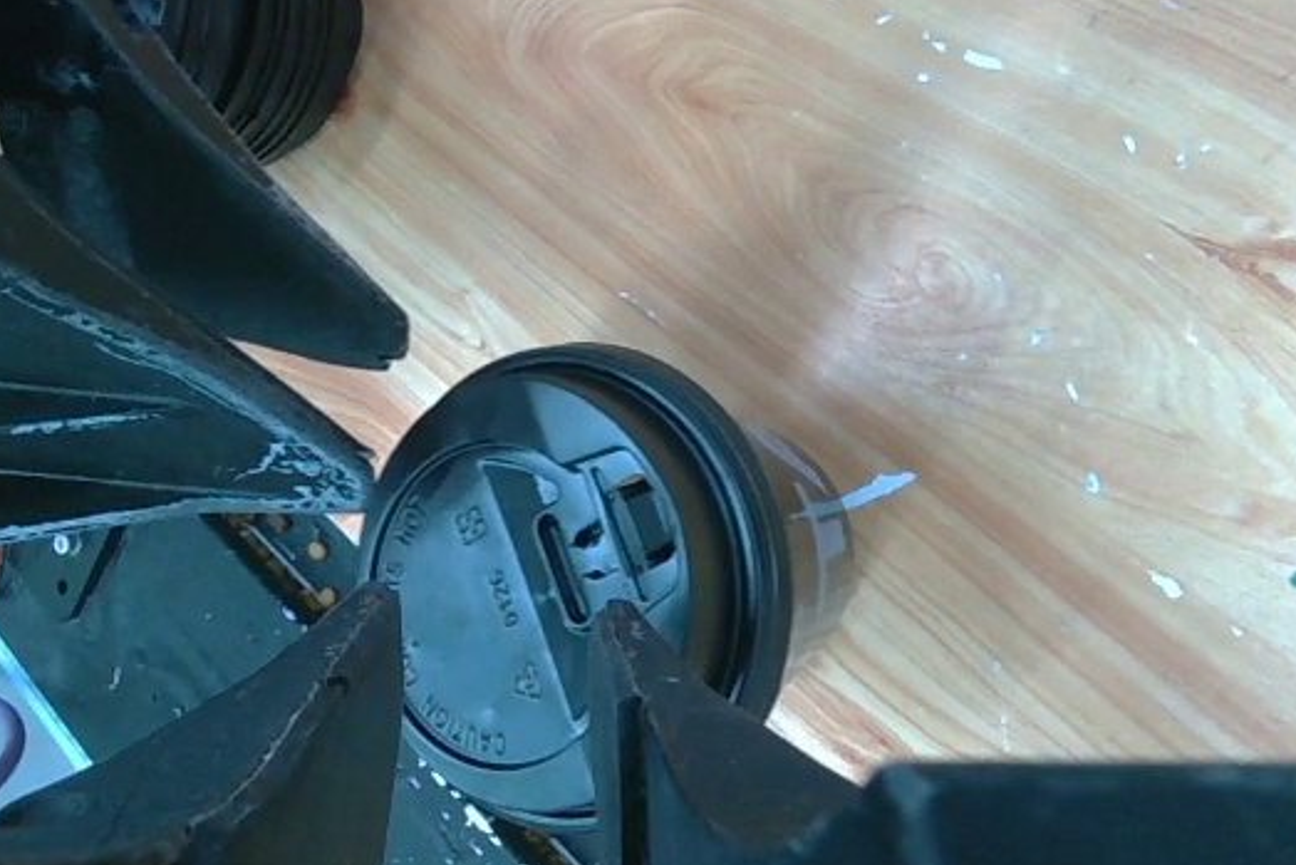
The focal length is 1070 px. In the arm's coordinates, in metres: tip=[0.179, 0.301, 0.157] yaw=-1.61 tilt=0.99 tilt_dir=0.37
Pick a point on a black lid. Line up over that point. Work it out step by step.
Black lid: pixel (571, 496)
Where the gripper would land: (808, 546)
Error right in the image ≈ -0.008 m
Error up in the image ≈ 0.015 m
Image right, in the arm's axes = (cos(yaw), sin(yaw)) = (cos(-1.61), sin(-1.61)) = (-0.039, -0.999)
Image up, in the arm's axes = (-sin(yaw), cos(yaw)) = (0.999, -0.039)
Move = error right × image right + error up × image up = -0.008 × (-0.039, -0.999) + 0.015 × (0.999, -0.039) = (0.015, 0.007) m
New position = tip + move = (0.179, 0.301) + (0.015, 0.007) = (0.194, 0.308) m
Distance to move = √(0.015² + 0.007²) = 0.017 m
Already lined up (within 0.02 m)? 0.017 < 0.02, so yes
